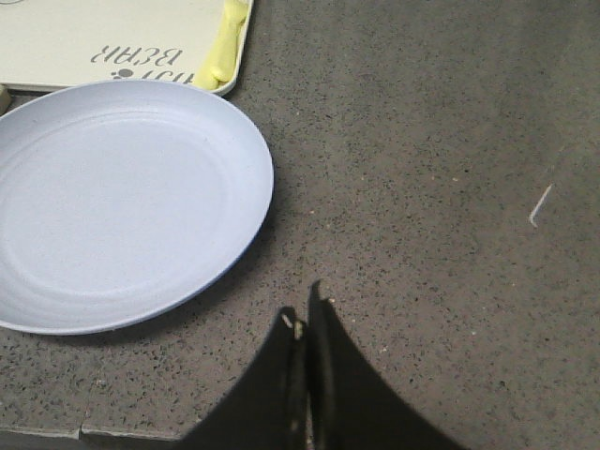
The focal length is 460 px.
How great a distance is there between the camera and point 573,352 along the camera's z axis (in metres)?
0.283

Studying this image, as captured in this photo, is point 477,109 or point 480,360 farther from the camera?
point 477,109

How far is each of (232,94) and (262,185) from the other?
0.140 meters

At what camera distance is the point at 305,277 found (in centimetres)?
30.9

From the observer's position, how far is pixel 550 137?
0.404 metres

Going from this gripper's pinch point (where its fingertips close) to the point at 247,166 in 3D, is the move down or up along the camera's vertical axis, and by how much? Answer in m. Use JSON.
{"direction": "up", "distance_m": 0.068}

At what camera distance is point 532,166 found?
0.381 metres

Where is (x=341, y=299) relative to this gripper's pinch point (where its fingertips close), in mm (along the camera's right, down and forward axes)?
(26, 23, 183)

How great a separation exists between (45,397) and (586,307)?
0.332 meters

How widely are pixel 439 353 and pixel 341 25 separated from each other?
370 millimetres

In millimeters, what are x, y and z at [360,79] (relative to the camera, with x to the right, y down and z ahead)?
(61, -130, 448)

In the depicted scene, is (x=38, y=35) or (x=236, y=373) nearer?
(x=236, y=373)

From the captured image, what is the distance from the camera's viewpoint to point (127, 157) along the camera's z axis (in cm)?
36.6

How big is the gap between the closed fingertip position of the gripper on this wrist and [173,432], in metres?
0.171

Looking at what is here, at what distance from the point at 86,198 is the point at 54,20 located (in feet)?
0.871

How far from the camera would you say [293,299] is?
0.299m

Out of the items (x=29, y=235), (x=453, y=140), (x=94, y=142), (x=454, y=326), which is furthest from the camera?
(x=453, y=140)

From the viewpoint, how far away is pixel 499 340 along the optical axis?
0.936ft

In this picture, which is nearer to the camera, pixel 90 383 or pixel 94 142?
pixel 90 383

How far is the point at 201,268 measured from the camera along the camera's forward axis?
0.302m

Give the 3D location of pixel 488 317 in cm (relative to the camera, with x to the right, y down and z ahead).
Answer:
(12.2, 6.5, 29.5)

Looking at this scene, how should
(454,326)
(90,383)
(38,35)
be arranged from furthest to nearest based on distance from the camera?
1. (38,35)
2. (454,326)
3. (90,383)

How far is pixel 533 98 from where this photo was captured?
1.432ft

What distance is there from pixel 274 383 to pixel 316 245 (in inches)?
9.75

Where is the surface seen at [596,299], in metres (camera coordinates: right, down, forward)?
(0.196, 0.056, 0.305)

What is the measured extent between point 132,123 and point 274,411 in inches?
14.09

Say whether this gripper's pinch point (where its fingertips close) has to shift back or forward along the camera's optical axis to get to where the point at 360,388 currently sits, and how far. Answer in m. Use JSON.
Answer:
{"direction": "back", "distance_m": 0.040}
